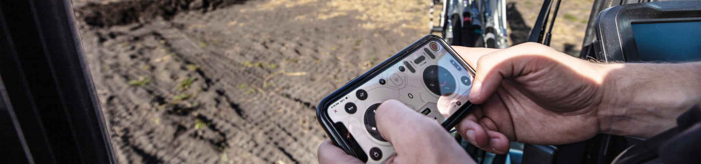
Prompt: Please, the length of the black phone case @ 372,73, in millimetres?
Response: I'd say 160 mm.

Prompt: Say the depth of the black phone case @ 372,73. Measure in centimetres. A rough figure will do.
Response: The camera is 50 cm from the black phone case @ 372,73.

